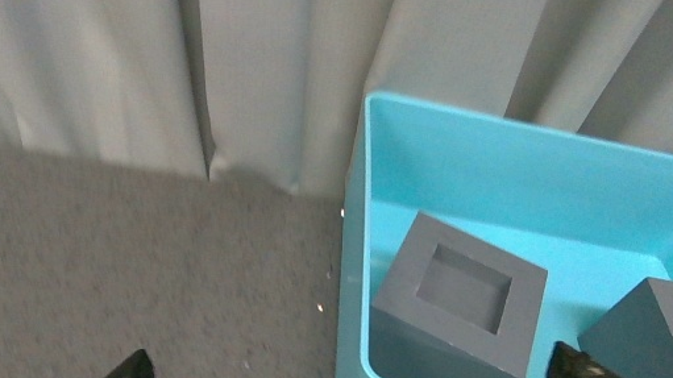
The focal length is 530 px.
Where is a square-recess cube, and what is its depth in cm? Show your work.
Position in the image: (457, 300)
Edge pixels: (382, 285), (530, 353)
Apparent size = √((530 - 382)² + (353 - 285)²) = 163 px
True size ≈ 8.9 cm
Depth = focal length · true size / apparent size = 530 · 8.9 / 163 = 28.9 cm
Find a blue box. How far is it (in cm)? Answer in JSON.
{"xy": [609, 215], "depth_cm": 45.7}
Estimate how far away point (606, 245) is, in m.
0.484
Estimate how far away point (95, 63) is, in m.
0.395
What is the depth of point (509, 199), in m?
0.452
